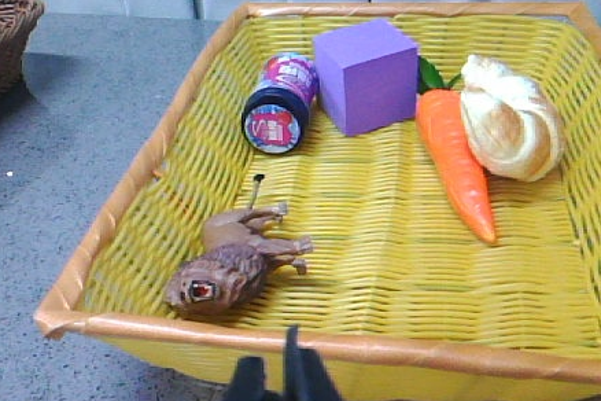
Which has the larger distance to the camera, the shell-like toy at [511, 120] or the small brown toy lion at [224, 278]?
the shell-like toy
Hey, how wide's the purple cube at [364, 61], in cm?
7.5 cm
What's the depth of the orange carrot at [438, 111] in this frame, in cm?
47.0 cm
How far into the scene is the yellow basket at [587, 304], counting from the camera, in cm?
35.7 cm
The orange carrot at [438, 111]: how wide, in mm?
25 mm
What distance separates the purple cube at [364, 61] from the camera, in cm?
47.7 cm
